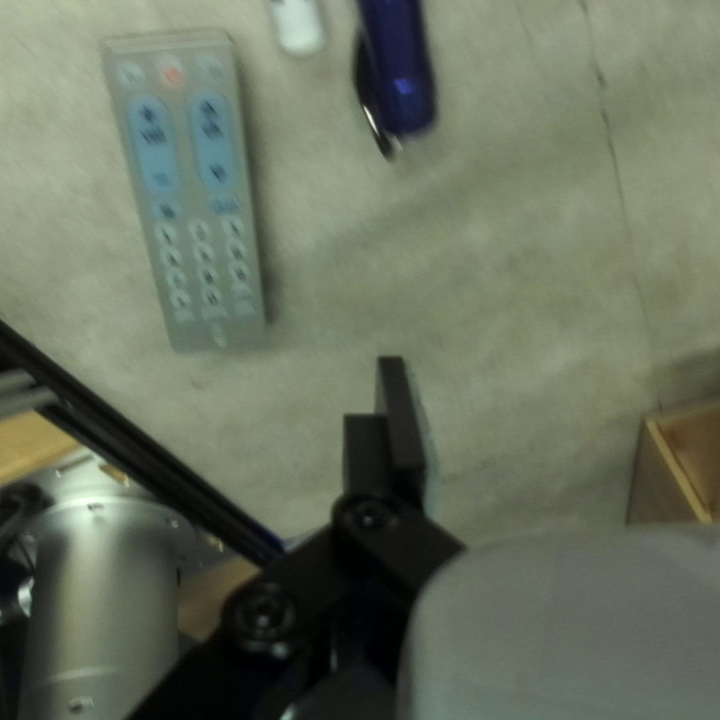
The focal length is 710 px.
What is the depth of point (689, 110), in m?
0.332
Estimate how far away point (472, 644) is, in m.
0.071
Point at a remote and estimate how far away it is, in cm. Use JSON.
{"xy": [187, 201], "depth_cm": 30.0}
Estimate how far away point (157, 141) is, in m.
0.280
